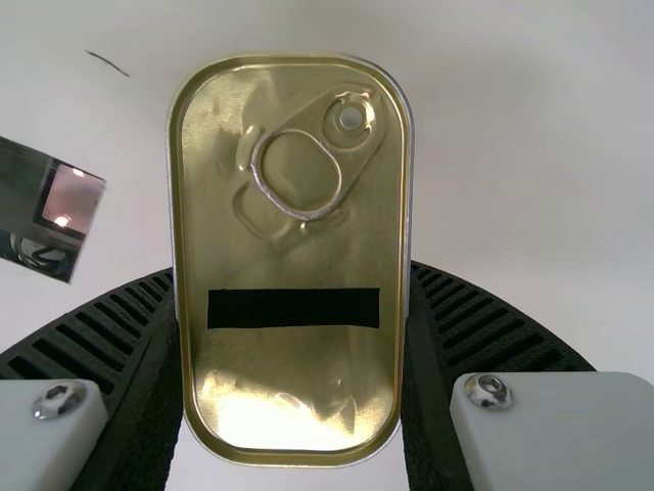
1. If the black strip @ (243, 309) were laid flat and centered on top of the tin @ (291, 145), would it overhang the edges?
no
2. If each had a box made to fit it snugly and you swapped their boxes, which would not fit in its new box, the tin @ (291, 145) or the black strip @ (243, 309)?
the tin
